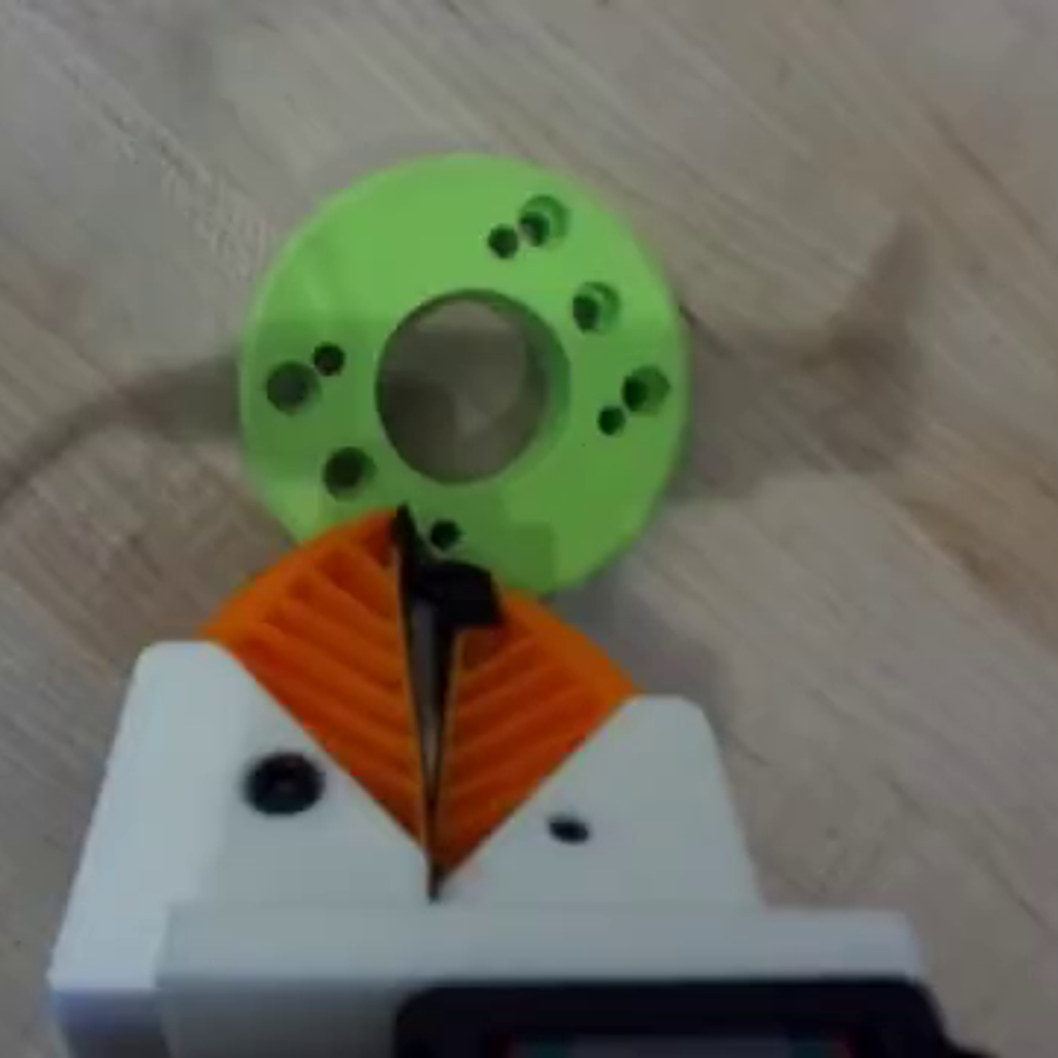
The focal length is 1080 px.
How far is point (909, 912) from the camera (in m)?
0.244
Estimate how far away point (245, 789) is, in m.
0.140
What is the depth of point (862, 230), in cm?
22.9
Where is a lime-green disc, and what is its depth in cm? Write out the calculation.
Position in the image: (336, 295)
Edge pixels: (249, 314), (685, 412)
Size in pixels = √((685 - 249)² + (412 - 314)²) = 447 px
Actual size ≈ 9.0 cm
Distance from the camera = focal length · actual size / size in pixels = 1080 · 9.0 / 447 = 21.7 cm
